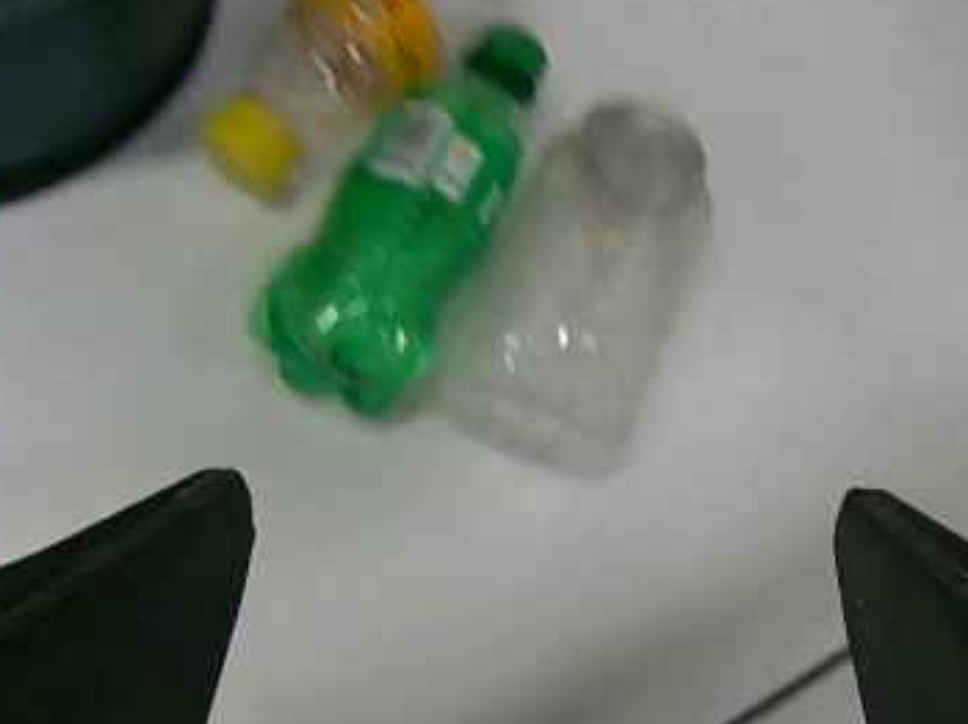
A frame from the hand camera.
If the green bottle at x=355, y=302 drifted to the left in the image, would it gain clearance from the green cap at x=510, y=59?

yes

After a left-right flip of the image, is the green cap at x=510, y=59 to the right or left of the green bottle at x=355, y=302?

left

